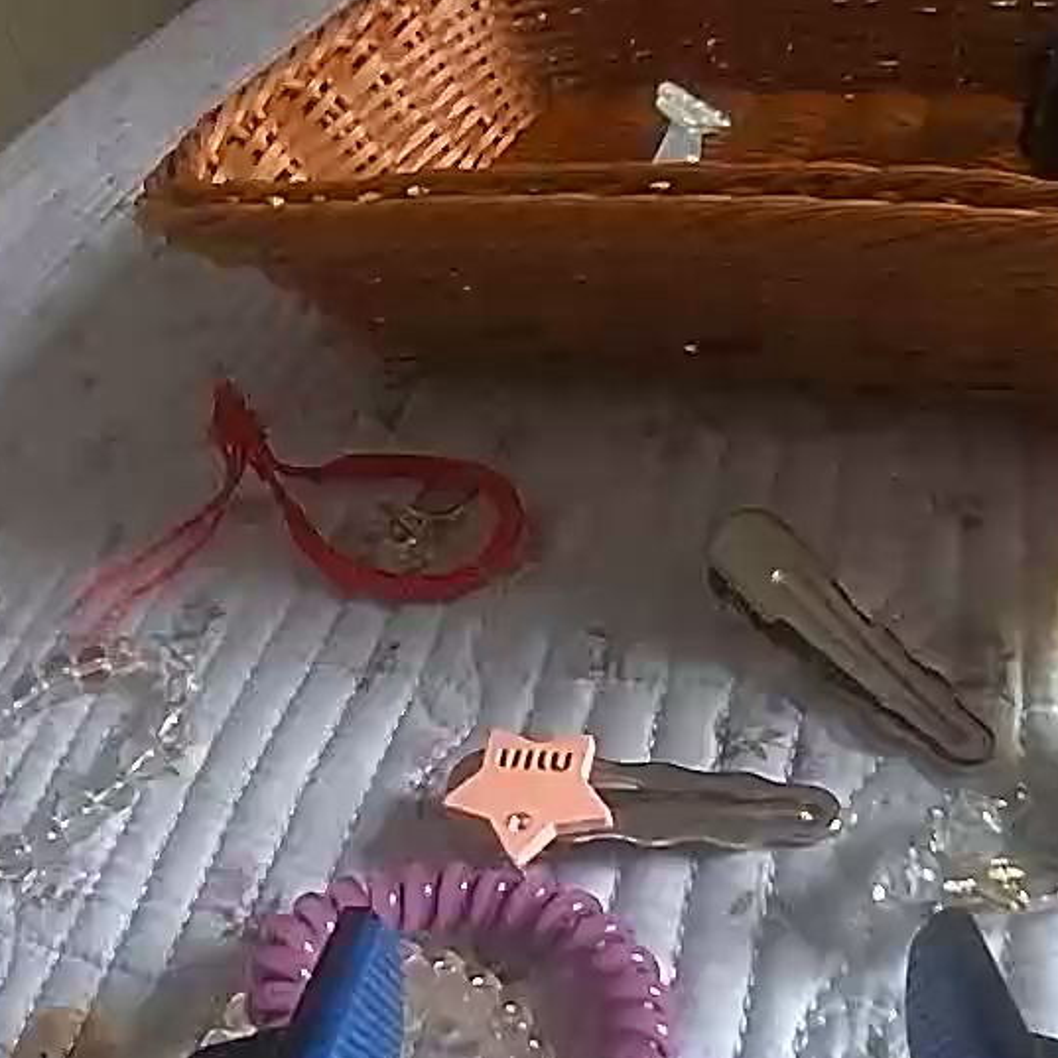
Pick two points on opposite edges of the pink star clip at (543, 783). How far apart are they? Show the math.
Real size ≈ 2.0 cm
Endpoints: (463, 819), (593, 762)
Size in pixels = √((593 − 463)² + (819 − 762)²) = 142 px
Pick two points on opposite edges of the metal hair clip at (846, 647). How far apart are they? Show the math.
Real size ≈ 5.5 cm
Endpoints: (716, 527), (975, 766)
Size in pixels = √((975 − 716)² + (766 − 527)²) = 352 px
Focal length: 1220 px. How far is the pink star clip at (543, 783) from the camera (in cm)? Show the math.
Distance = focal length × real size / size in pixels = 1220 × 2.0 / 142 = 17.2 cm
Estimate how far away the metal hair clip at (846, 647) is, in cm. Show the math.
Distance = focal length × real size / size in pixels = 1220 × 5.5 / 352 = 19.1 cm
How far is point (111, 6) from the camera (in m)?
1.265
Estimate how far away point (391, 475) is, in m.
0.237
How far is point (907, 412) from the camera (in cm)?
21.9
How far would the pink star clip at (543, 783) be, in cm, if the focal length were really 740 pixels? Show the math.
Distance = focal length × real size / size in pixels = 740 × 2.0 / 142 = 10.4 cm
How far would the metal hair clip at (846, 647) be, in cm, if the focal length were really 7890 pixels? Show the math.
Distance = focal length × real size / size in pixels = 7890 × 5.5 / 352 = 123.3 cm
